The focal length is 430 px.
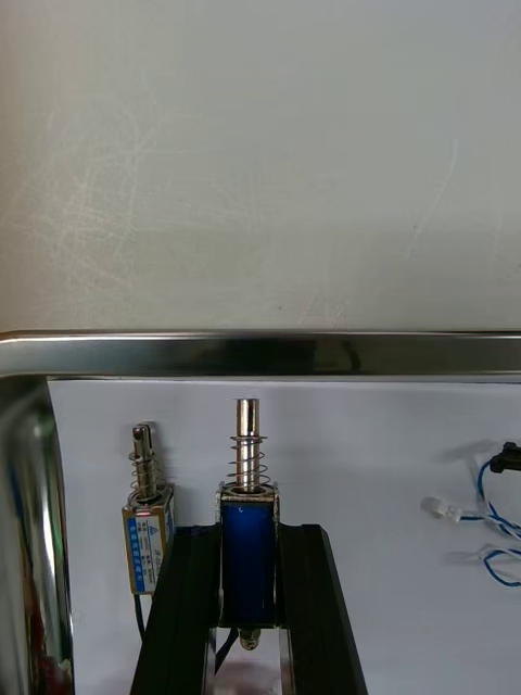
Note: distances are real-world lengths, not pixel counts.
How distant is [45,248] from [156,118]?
5.2cm

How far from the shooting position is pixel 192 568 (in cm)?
8.7

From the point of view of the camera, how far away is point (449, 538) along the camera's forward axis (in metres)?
0.150

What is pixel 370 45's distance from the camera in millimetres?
126

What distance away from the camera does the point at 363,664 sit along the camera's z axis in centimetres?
15.8

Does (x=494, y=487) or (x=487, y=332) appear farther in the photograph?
(x=494, y=487)

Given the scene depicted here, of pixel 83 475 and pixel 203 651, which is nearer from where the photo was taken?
pixel 203 651

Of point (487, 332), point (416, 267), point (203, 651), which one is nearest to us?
point (203, 651)

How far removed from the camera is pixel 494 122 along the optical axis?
13.0 cm

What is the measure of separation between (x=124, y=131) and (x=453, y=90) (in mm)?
101

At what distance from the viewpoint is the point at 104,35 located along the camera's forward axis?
0.123 metres

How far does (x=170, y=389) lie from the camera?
139mm

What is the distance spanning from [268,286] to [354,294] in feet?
0.091

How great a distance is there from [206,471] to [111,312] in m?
0.062

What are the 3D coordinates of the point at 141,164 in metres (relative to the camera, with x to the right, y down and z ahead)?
(-0.033, -0.052, 0.129)

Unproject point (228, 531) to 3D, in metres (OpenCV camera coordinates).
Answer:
(-0.005, 0.045, 0.099)

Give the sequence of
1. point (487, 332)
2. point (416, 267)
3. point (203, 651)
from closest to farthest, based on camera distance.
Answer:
1. point (203, 651)
2. point (487, 332)
3. point (416, 267)

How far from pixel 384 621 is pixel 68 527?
119 mm

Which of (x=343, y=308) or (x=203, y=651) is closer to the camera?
(x=203, y=651)

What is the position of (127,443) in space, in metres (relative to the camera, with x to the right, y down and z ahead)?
(-0.041, 0.035, 0.142)

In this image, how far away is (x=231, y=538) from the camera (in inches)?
3.89

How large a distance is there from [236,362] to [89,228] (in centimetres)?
6.5

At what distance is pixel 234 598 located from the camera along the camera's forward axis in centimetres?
9.8
